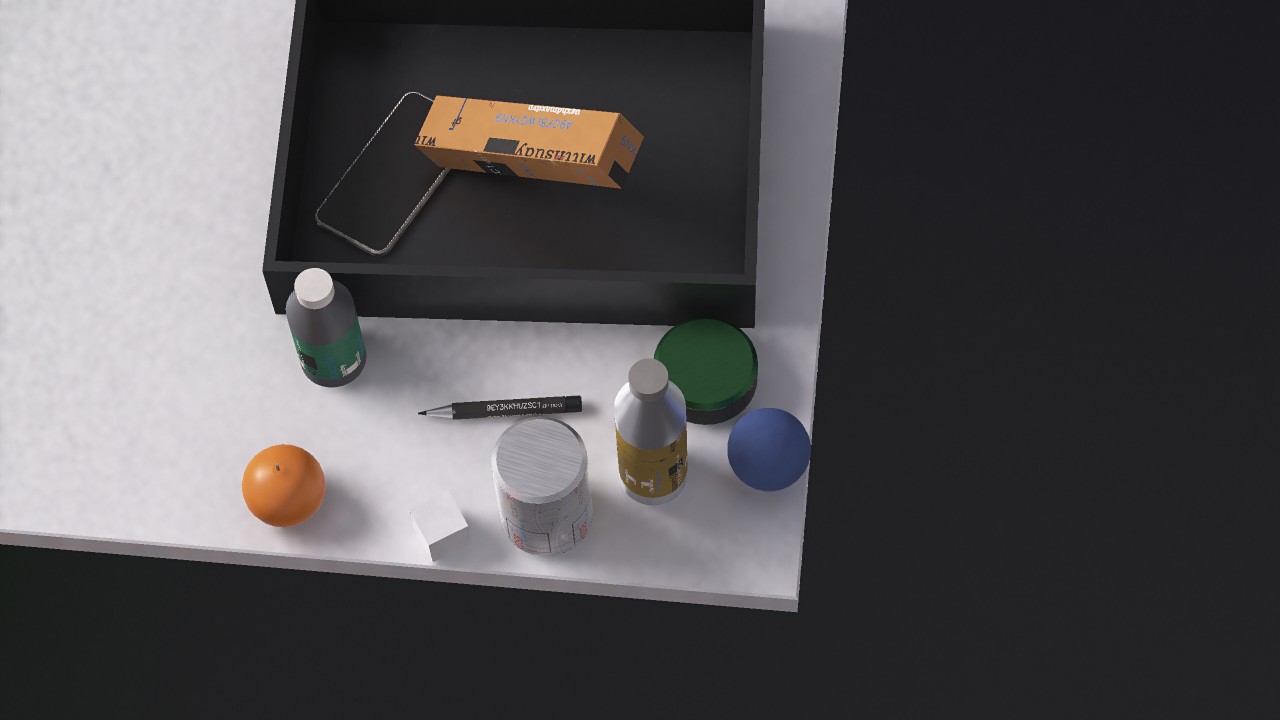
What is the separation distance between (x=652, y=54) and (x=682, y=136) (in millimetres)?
88

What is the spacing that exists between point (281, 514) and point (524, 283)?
0.888 feet

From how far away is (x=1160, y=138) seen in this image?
3.29m

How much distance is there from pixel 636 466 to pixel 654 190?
0.972ft

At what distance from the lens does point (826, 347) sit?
3.17 m

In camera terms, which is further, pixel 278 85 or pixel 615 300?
pixel 278 85

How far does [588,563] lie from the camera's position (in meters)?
2.21

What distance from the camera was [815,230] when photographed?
2339 mm

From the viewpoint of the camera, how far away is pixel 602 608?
3.03 meters

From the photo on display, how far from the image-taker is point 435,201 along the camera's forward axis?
235.8cm

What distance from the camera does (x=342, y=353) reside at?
2239 millimetres

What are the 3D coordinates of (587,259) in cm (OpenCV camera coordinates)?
(-4.4, -8.4, 232.9)

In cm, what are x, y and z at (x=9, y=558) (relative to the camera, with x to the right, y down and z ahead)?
(-70.0, 22.0, 307.9)

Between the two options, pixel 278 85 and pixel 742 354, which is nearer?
pixel 742 354

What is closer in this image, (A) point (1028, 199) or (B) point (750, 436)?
(B) point (750, 436)

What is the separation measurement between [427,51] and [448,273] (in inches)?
10.76

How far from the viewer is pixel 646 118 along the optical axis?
2390mm
